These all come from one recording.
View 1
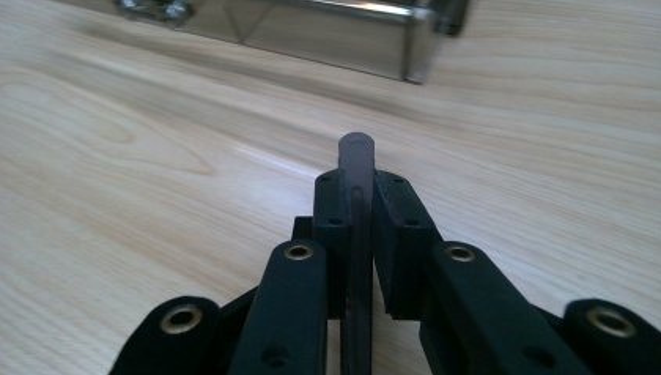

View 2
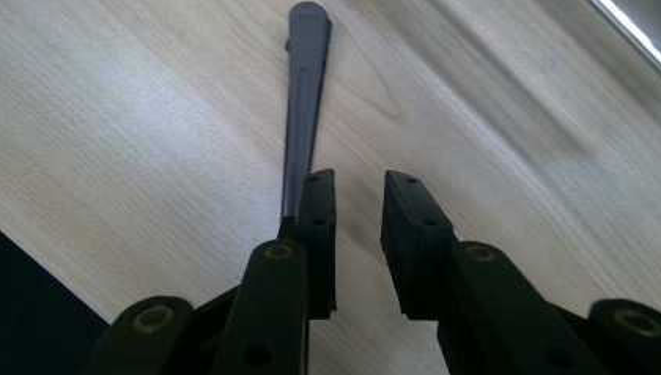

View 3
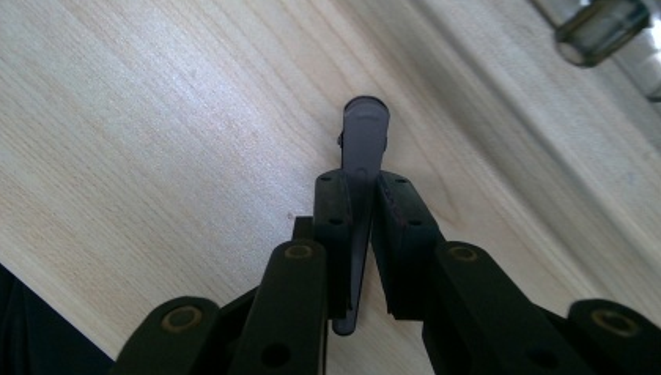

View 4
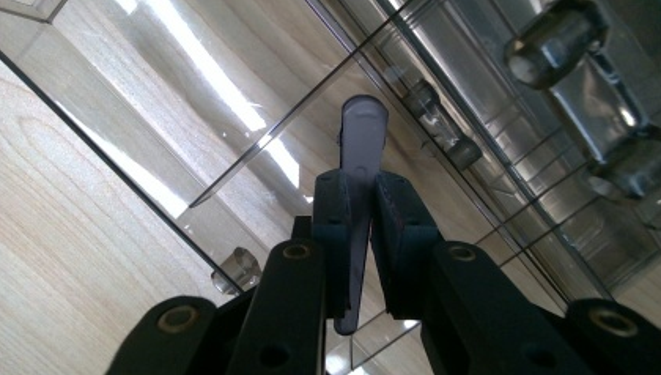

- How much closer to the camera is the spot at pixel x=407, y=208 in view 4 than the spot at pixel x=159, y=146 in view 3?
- 3.4cm
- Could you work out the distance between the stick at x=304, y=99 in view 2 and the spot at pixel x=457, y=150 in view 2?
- 5.6cm
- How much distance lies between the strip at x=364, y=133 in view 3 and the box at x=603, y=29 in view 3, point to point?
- 5.0cm
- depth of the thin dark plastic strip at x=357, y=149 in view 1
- 10.0cm
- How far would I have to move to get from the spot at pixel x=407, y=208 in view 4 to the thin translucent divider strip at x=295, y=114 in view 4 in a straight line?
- 7.6cm
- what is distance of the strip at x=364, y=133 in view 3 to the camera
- 8.7cm
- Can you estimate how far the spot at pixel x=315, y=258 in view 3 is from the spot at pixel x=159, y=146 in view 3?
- 7.7cm
